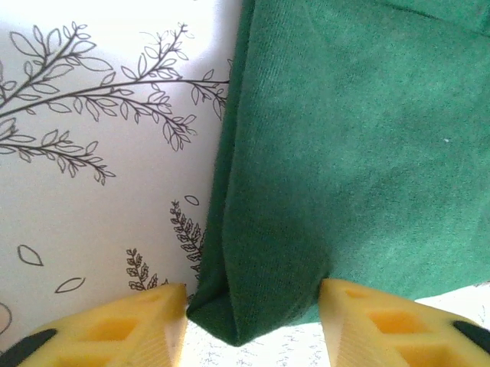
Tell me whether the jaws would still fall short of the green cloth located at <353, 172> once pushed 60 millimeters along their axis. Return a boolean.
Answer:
false
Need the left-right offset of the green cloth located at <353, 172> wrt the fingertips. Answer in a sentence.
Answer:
Compared with the fingertips, the green cloth located at <353, 172> sits off to the side by 0.042 meters to the right.
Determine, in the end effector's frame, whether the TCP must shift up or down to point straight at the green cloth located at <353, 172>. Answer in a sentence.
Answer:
For pointing at the green cloth located at <353, 172>, the required vertical shift in the gripper frame is up.
